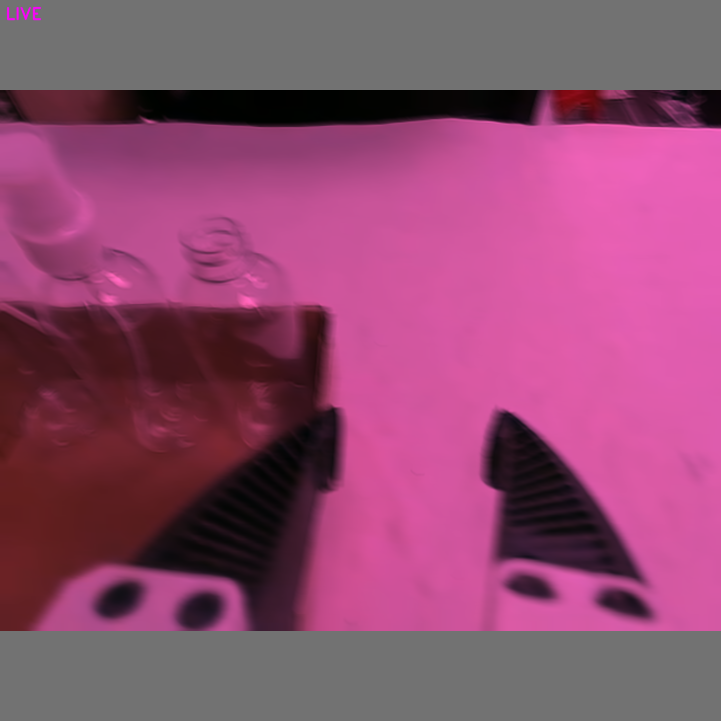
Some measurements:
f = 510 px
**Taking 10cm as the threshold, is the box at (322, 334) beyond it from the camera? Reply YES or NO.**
YES

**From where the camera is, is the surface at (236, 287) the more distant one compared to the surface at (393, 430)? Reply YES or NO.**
NO

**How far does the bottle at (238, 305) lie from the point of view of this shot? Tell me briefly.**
The range from the camera to the bottle at (238, 305) is 17.2cm.

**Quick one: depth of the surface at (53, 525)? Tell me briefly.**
The camera sees the surface at (53, 525) at a depth of 22.4cm.

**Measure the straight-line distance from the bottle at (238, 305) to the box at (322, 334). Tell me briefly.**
Going straight from the bottle at (238, 305) to the box at (322, 334) covers 5.0cm.

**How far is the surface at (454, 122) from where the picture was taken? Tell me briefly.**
The z-distance from the camera to the surface at (454, 122) is 41.1cm.

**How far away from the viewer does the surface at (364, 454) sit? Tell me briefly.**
Seen from the camera, the surface at (364, 454) lies at a depth of 23.7cm.

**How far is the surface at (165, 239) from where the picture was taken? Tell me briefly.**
The surface at (165, 239) lies at roughly 34.4cm from the camera.

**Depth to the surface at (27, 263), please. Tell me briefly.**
The distance from the camera to the surface at (27, 263) is 33.5cm.

